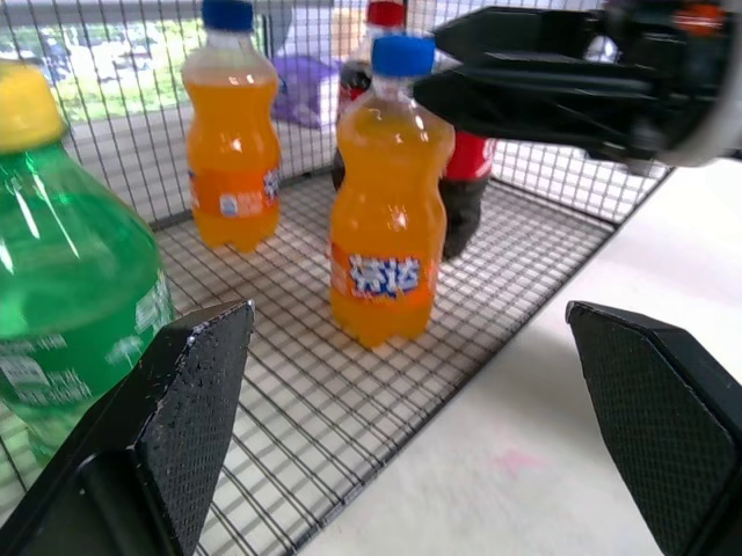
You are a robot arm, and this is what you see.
> Edge to edge, how wide is the label near (223,194) in centimeters? A rough figure will do.
3
> Depth of the label near (223,194) from the viewer in centimeters? A rough figure will do.
31
> wondering how long the label near (223,194) is
Answer in centimeters. A rough figure will do.
6
